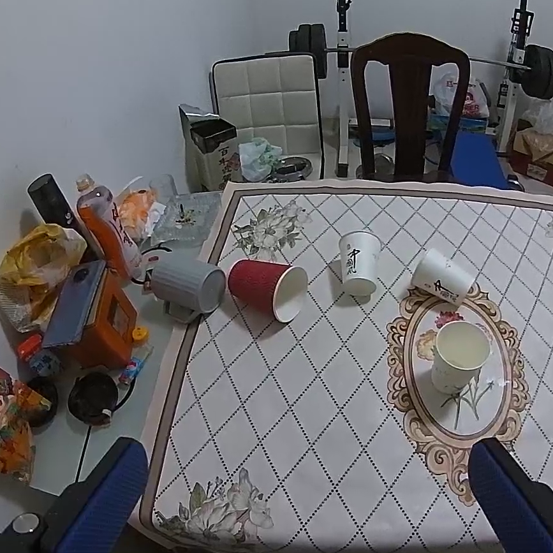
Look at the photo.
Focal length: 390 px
Operator: If the photo were rotated 180 degrees, which side would the grey cup at pixel x=187, y=283 end up on, right or left?
Robot: Right.
Operator: Suppose someone exchanges the positions of the grey cup at pixel x=187, y=283 and the white paper cup at pixel x=460, y=354; where would the white paper cup at pixel x=460, y=354 sit relative to the grey cup at pixel x=187, y=283 in the photo, right or left?
Robot: Left.
Operator: One statement says the white paper cup at pixel x=460, y=354 is right of the image centre; another says it is left. Which should be rejected, the second or the first?
Robot: The second.
